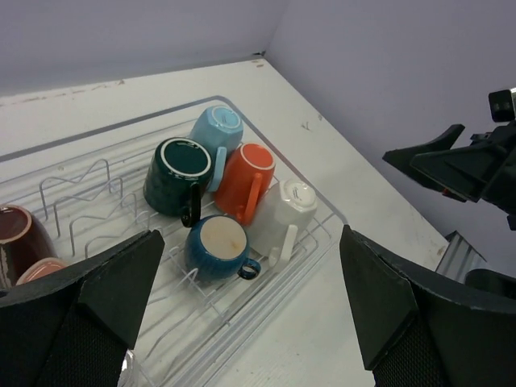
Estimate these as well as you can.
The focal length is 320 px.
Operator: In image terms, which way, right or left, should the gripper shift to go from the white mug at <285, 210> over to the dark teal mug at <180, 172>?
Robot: Left.
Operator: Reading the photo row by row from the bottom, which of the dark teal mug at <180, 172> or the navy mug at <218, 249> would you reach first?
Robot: The navy mug.
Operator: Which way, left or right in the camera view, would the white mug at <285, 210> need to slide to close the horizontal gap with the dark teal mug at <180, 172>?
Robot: Left.
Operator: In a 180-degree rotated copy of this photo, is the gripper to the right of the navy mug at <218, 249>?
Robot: No.
